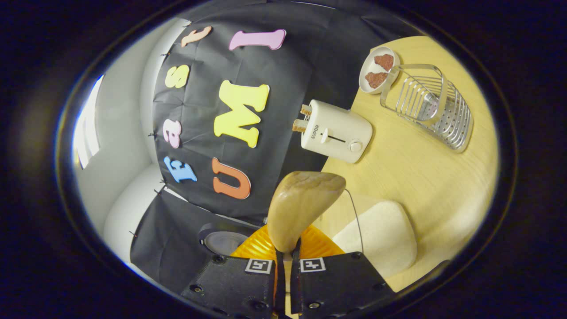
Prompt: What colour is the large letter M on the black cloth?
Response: The large letter M is yellow.

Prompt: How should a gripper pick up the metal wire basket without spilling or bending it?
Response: Grip it gently by its handle and lift it slowly while keeping it level.

Prompt: Which of the two, the white toaster located at (336,133) or the spot located at (301,201), is further from the camera? Return JSON.
Response: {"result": "white toaster"}

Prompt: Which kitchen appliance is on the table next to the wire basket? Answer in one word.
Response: Toaster

